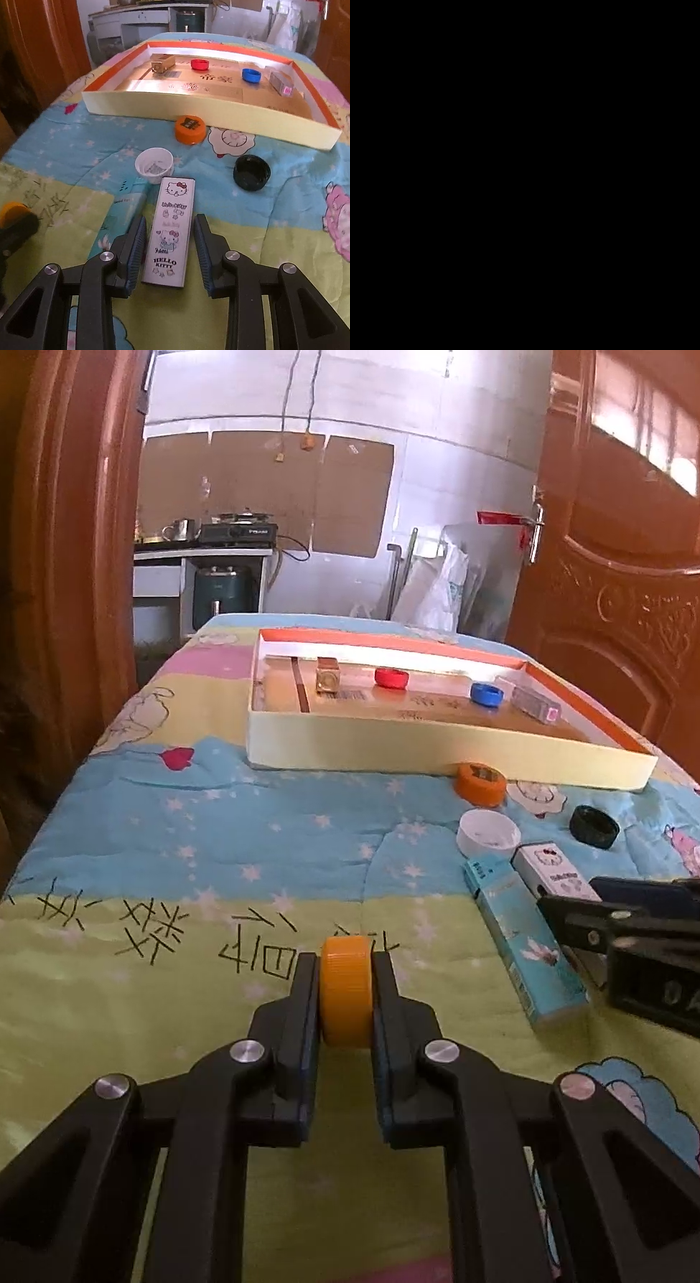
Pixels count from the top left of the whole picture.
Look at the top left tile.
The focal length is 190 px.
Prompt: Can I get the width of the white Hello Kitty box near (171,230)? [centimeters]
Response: 2.4 cm

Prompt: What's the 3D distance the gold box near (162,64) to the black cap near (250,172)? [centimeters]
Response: 22.0 cm

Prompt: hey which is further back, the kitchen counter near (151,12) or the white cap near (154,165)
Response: The kitchen counter

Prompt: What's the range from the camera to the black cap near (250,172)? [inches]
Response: 5.6 in

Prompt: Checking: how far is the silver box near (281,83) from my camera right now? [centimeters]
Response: 21.6 cm

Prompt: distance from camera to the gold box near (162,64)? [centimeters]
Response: 26.2 cm

